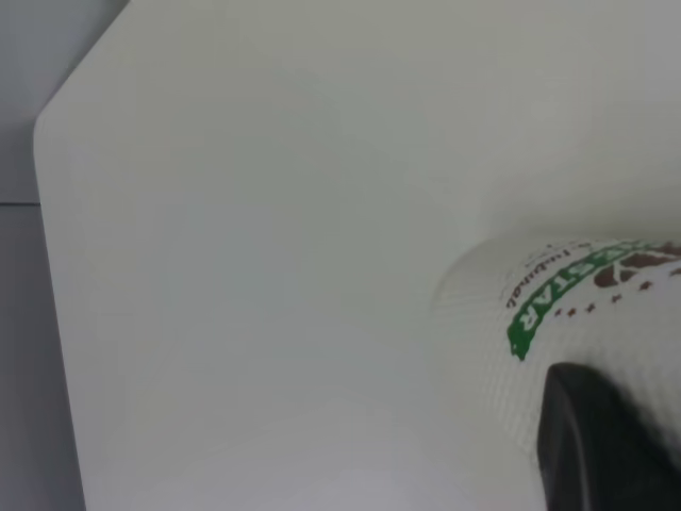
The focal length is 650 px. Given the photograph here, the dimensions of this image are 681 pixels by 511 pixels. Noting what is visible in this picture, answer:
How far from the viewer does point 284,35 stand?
13.13 inches

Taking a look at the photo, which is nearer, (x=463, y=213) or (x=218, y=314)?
(x=463, y=213)

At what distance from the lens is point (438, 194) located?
0.889 ft

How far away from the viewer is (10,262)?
63.2 cm

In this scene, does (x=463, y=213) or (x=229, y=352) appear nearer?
(x=463, y=213)

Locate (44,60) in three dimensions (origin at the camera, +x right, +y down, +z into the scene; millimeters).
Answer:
(-238, -159, 515)

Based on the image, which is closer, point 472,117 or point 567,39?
point 567,39

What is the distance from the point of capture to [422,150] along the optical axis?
0.275 meters

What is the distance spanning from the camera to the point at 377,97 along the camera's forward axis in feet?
0.956

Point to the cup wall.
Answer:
(553, 320)

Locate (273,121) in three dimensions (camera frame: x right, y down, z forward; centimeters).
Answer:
(-3.9, -7.5, 34.5)

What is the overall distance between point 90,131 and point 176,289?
6.43 inches

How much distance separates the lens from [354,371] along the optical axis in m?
0.316

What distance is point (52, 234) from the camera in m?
0.584

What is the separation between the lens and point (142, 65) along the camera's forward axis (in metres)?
0.441

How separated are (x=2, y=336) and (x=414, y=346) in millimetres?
487

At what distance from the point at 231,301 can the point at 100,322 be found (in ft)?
0.617

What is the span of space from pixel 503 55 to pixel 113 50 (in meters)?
0.327
